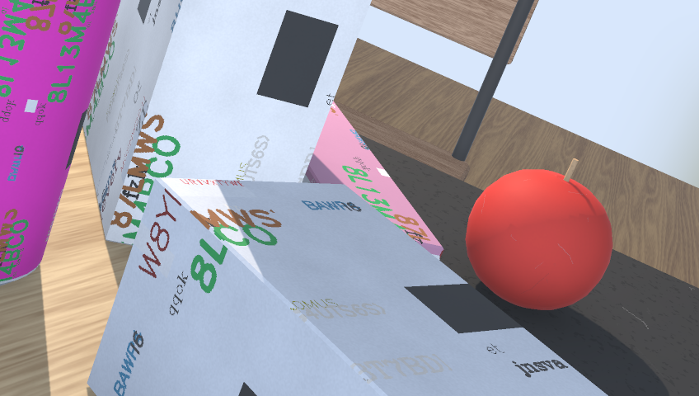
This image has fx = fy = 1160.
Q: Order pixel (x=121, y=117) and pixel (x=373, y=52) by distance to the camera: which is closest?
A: pixel (x=121, y=117)
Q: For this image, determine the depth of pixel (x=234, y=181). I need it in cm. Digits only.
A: 33.1
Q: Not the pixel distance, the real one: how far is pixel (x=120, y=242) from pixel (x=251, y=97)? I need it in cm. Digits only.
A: 7.3
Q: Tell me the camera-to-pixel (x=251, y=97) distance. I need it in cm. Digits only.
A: 41.5
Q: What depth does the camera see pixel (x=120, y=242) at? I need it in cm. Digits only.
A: 42.7
